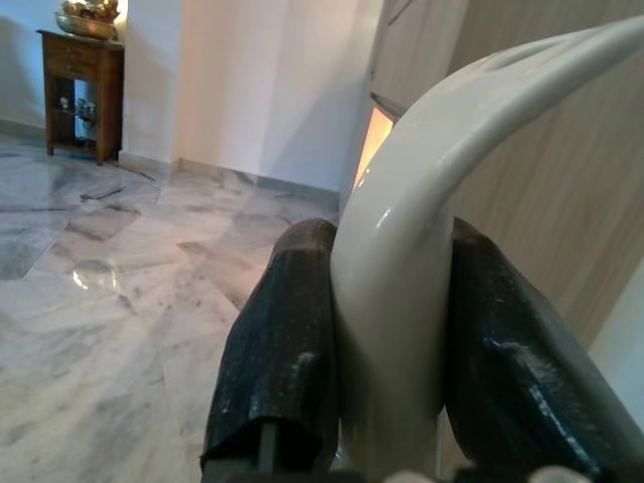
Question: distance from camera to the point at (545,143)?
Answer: 74.6 centimetres.

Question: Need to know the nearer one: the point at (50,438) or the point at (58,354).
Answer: The point at (50,438).

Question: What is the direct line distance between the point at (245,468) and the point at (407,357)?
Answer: 4.3 centimetres.

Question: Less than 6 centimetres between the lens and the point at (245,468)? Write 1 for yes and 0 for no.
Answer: 0

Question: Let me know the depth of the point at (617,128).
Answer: 73.5 centimetres.

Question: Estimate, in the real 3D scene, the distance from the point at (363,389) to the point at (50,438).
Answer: 115.6 centimetres.

